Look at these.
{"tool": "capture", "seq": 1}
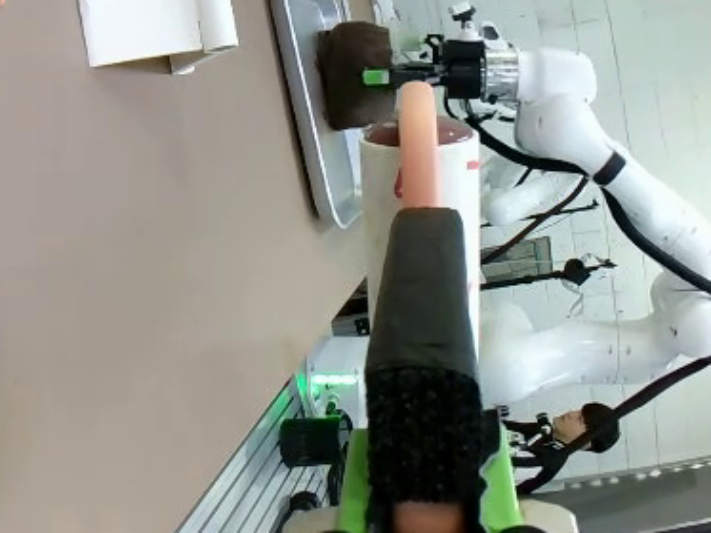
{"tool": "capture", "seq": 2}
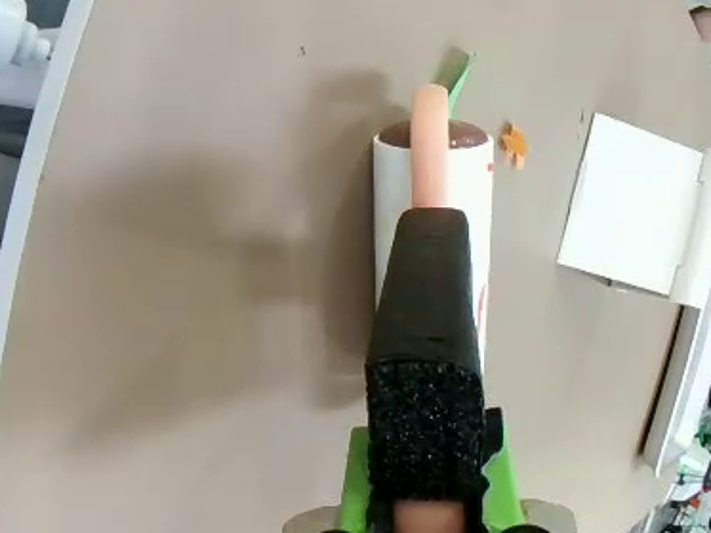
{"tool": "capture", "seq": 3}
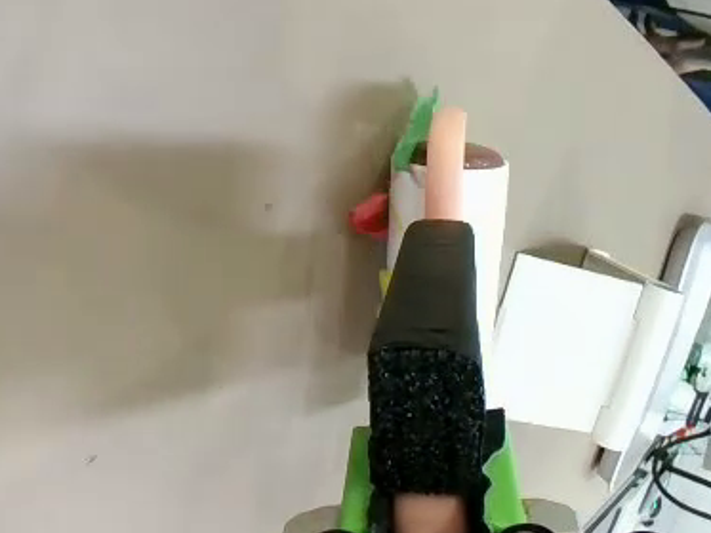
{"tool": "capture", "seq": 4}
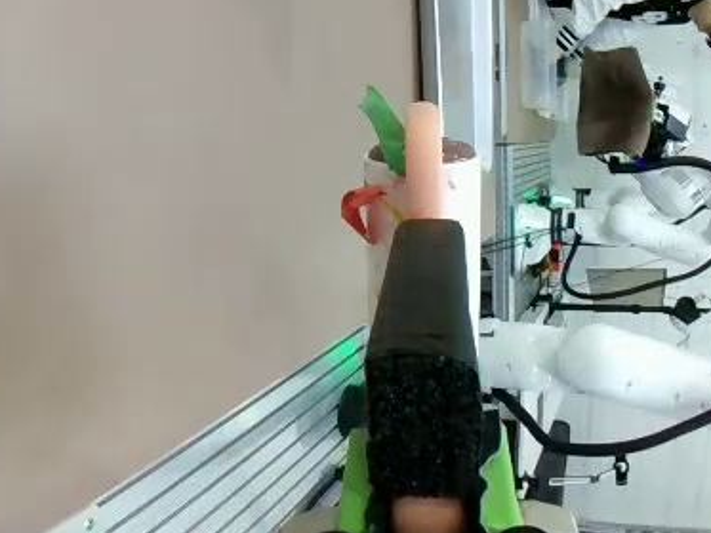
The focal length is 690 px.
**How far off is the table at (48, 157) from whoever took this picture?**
31.8 centimeters

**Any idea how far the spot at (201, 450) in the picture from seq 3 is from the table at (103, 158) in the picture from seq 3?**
11.7 centimeters

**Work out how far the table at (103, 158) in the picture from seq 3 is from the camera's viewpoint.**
17.1 centimeters

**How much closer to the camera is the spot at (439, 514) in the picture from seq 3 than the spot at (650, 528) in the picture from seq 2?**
194.7 centimeters

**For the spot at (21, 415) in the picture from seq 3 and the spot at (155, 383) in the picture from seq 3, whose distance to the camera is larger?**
The spot at (155, 383) in the picture from seq 3

